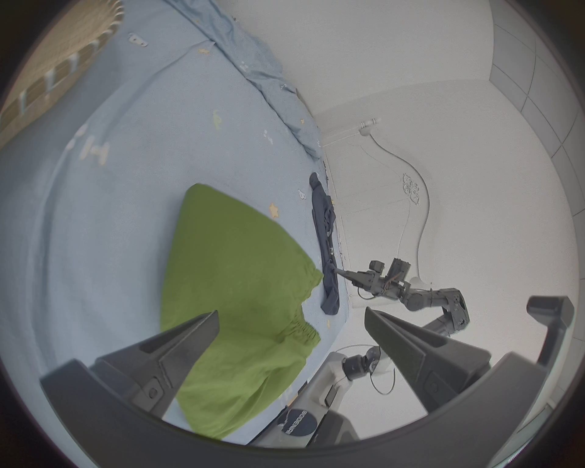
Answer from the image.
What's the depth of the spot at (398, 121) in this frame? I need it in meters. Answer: 1.000
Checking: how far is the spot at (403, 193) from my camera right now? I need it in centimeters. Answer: 89.6
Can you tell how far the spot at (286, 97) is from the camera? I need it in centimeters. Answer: 54.4
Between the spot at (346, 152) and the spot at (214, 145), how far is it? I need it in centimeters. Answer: 120.6
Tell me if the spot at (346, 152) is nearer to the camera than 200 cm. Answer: yes
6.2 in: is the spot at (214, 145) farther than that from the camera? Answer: yes
